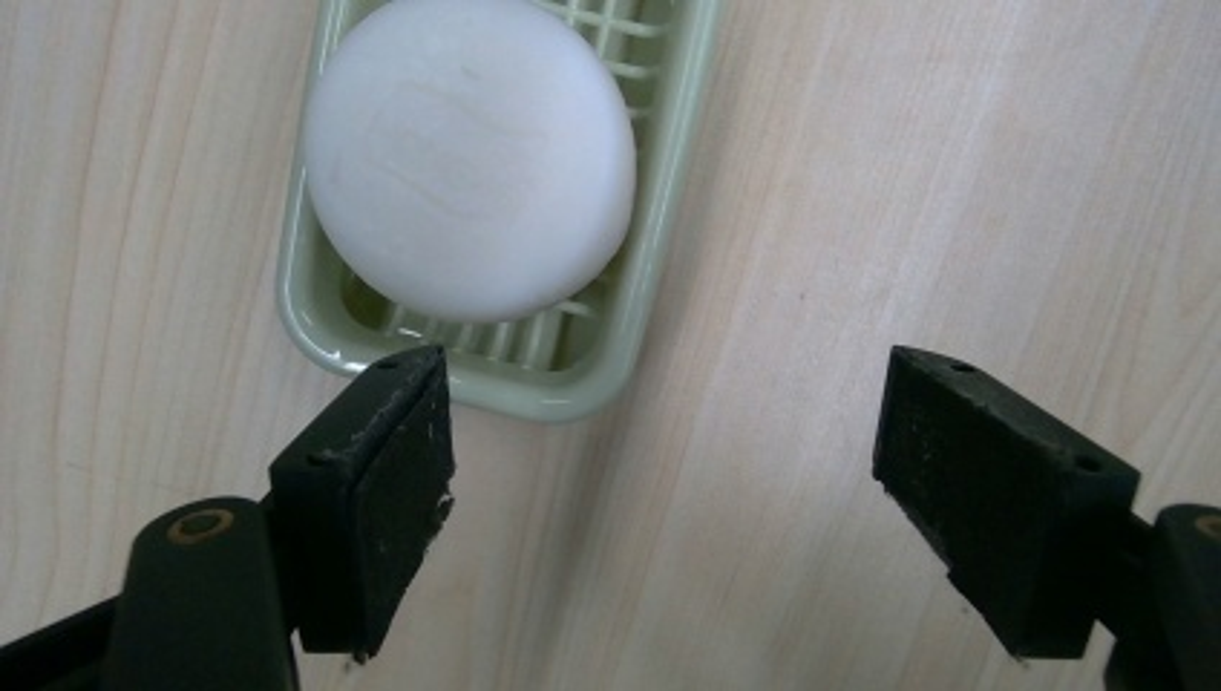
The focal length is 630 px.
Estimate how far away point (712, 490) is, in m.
0.180
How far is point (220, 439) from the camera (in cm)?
18.0
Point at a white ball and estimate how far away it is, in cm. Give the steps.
Location: (473, 151)
Endpoints: (306, 161), (632, 161)
Span in the image = 632 - 306 = 326 px
True span ≈ 6.3 cm
Depth = focal length * true span / span in the image = 630 * 6.3 / 326 = 12.2 cm
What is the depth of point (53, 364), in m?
0.179
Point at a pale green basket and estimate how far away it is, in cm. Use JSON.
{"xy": [539, 367], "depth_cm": 15.8}
